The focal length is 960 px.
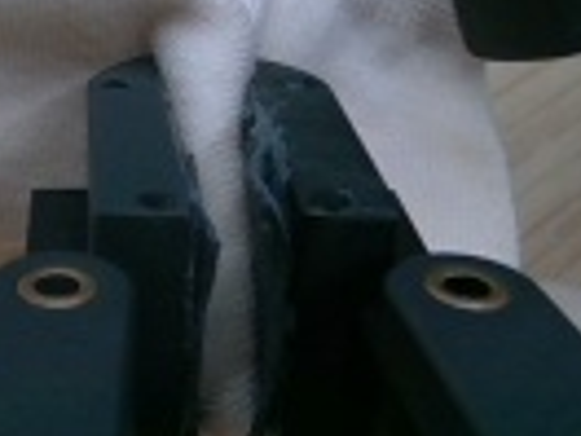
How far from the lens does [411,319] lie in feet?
0.239

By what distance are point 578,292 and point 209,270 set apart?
0.118 metres

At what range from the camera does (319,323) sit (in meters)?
0.083

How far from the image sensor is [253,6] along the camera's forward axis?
98 millimetres

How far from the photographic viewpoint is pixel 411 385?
0.071 m

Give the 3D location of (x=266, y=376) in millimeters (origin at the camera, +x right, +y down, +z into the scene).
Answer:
(-3, 14, 87)

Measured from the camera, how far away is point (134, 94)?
9.2cm

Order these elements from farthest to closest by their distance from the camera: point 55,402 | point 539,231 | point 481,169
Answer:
point 539,231, point 481,169, point 55,402

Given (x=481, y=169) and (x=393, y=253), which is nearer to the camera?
(x=393, y=253)

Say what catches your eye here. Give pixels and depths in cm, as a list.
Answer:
- pale sock (55, 15): 9.4 cm

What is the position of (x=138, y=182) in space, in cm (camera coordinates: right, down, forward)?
(-1.3, -0.3, 8.0)

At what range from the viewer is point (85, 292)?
7.1 centimetres

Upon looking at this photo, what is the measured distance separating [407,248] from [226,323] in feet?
0.060

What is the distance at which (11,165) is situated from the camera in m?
0.105

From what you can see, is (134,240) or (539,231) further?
(539,231)

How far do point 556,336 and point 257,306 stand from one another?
27mm

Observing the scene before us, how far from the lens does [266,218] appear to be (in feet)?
0.281

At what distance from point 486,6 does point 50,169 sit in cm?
5.3
